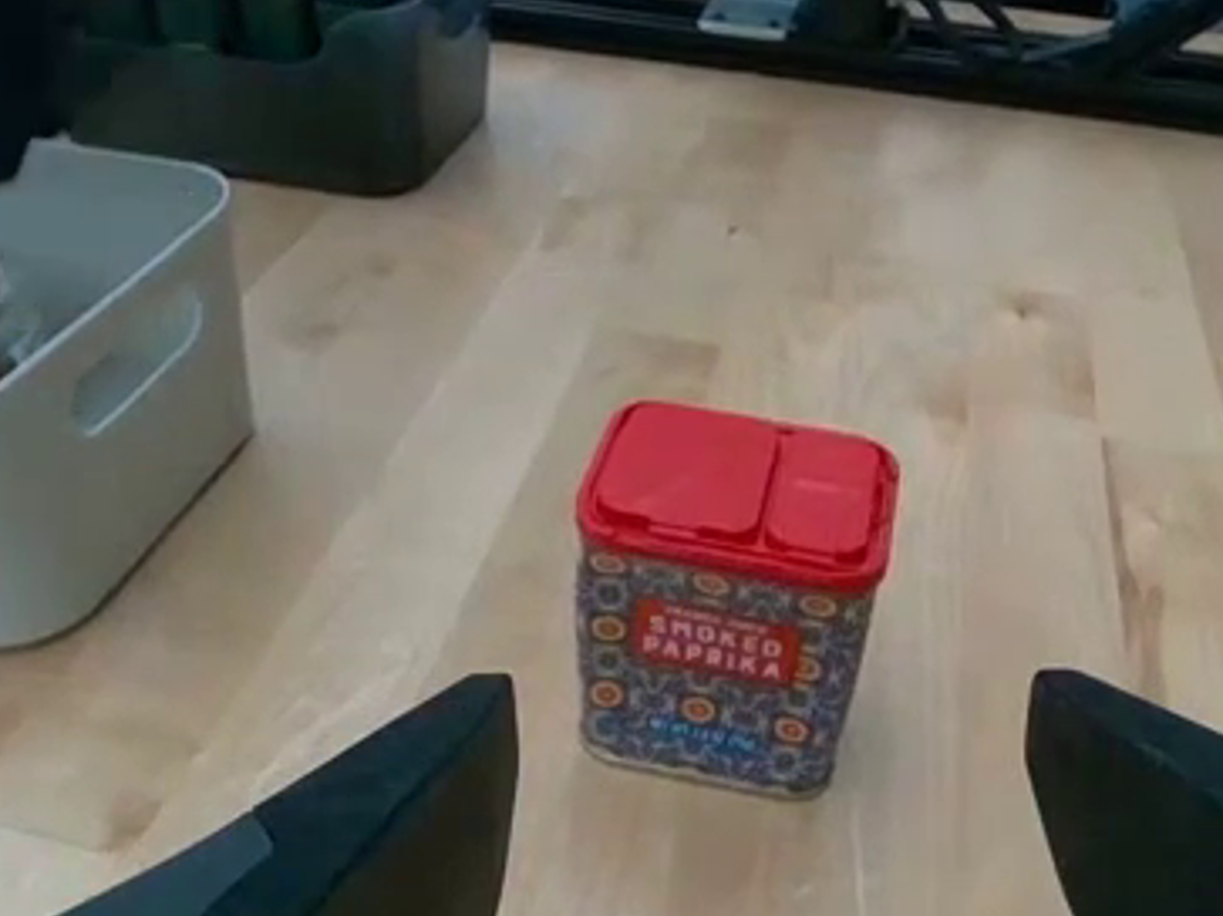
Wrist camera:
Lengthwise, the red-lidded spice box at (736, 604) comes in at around 91 mm.
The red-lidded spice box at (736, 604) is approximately 62 mm in width.
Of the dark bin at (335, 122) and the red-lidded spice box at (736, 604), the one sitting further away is the dark bin.
